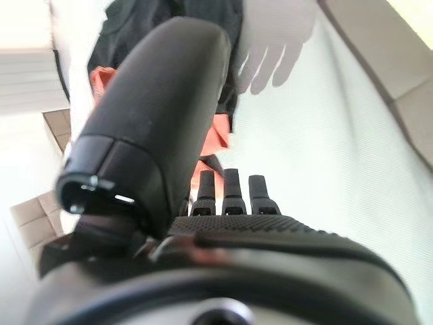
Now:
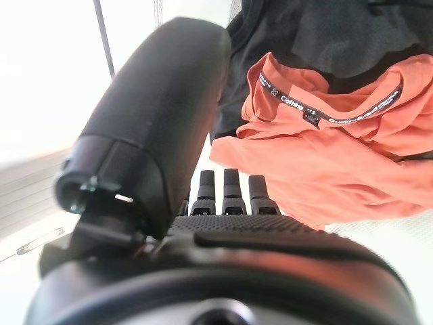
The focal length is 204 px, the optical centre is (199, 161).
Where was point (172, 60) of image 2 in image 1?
moved
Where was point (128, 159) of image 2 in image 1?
on the gripper
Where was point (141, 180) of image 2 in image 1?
on the gripper
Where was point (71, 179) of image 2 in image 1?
on the gripper
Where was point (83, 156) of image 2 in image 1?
on the gripper
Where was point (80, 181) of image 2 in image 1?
on the gripper
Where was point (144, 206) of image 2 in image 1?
on the gripper
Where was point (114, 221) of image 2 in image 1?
on the gripper
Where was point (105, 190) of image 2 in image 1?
on the gripper
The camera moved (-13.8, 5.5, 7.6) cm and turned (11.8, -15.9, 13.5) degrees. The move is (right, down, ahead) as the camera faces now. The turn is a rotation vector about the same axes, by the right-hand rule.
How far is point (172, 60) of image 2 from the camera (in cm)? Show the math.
Same point in image 1: it moved, so can't triangulate
Estimated depth ≈ 6.7 cm
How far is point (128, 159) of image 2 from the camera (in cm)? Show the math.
Same point in image 1: it moves with the camera, so can't triangulate
Estimated depth ≈ 5.2 cm
